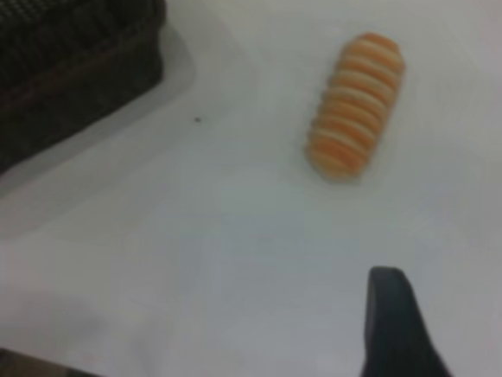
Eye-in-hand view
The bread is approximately 6.3 centimetres in width.
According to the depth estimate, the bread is 46.4 centimetres from the camera.
